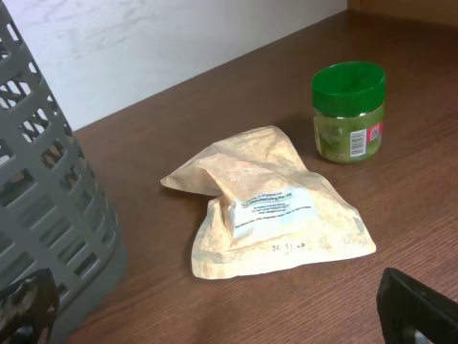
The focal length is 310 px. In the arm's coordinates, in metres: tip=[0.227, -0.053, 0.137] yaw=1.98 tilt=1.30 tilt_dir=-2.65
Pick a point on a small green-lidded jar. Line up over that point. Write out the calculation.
Small green-lidded jar: pixel (348, 84)
Spot straight below the gripper: below the picture
Gap right in the picture ≈ 0.108 m
Gap up in the picture ≈ 0.233 m
Picture right, in the arm's axes = (cos(yaw), sin(yaw)) = (cos(1.98), sin(1.98)) = (-0.398, 0.917)
Picture up, in the arm's axes = (-sin(yaw), cos(yaw)) = (-0.917, -0.398)
Move = gap right * picture right + gap up * picture up = 0.108 * (-0.398, 0.917) + 0.233 * (-0.917, -0.398) = (-0.257, 0.006) m
Target = tip + move = (0.227, -0.053) + (-0.257, 0.006) = (-0.030, -0.047) m
Distance to move = sqrt((-0.257)^2 + 0.006^2) = 0.257 m
Lined up already (within 0.02 m)? 0.257 >= 0.02, so no
